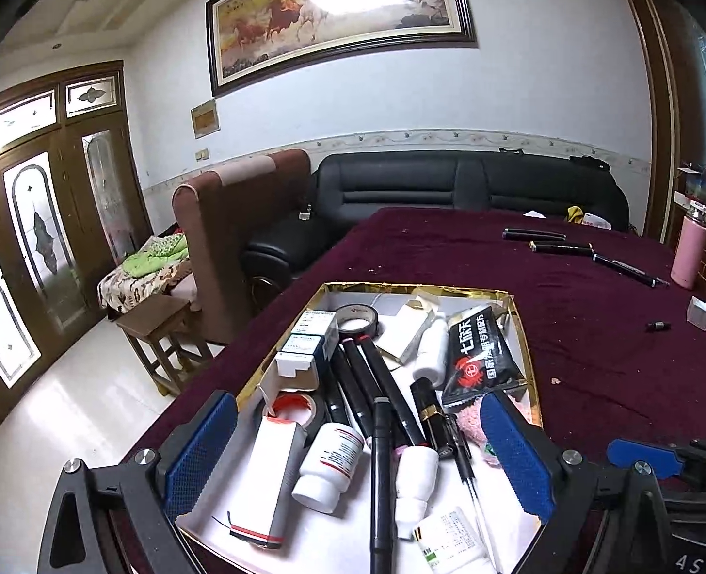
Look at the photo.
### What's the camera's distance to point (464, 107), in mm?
About 1408 millimetres

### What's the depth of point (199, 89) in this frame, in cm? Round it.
About 180 centimetres

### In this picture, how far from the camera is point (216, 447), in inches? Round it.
About 3 inches

